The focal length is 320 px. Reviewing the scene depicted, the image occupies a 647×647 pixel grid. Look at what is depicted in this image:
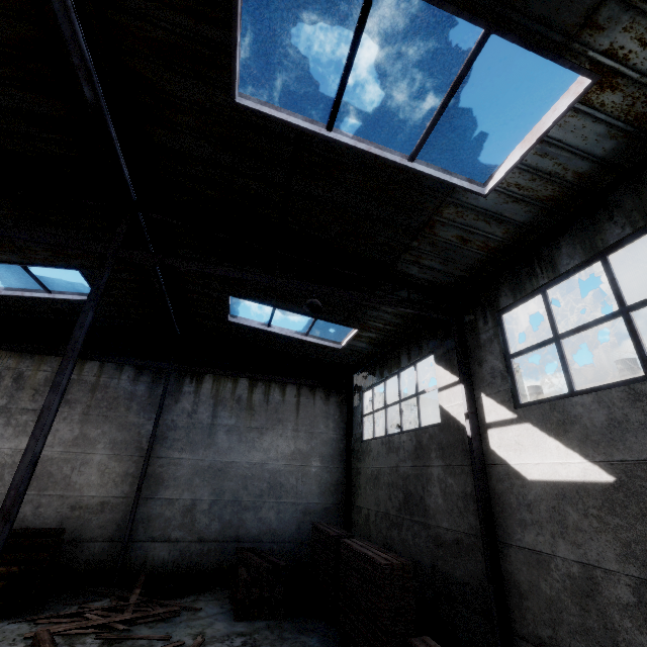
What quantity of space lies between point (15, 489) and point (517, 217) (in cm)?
914

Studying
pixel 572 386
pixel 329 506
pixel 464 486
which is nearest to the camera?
pixel 572 386

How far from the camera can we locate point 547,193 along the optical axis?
5484 mm

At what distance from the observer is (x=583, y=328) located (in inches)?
207

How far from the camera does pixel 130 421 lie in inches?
488

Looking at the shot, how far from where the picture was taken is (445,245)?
6.91 meters

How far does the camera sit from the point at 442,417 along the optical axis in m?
8.34

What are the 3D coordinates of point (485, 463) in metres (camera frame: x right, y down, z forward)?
(3.37, 2.90, 6.71)

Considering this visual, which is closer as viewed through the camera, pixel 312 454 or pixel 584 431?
pixel 584 431

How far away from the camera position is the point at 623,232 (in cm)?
484

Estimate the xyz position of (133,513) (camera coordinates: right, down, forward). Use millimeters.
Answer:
(-6509, 6509, 11109)

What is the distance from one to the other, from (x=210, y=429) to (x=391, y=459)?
721cm

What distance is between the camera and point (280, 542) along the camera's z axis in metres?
12.1

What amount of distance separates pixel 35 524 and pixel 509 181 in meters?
16.1

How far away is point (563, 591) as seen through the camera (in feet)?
16.0

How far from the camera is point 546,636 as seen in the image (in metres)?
5.01

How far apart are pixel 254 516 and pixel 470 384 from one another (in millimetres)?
9670

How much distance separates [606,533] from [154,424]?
13.1 m

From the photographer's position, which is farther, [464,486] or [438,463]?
[438,463]

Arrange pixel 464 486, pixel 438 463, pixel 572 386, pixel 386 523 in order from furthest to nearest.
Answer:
1. pixel 386 523
2. pixel 438 463
3. pixel 464 486
4. pixel 572 386

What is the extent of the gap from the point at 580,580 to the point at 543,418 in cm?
228

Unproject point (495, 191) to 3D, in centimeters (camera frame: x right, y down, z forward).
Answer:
(298, -228, 559)

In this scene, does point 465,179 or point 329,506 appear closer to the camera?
point 465,179
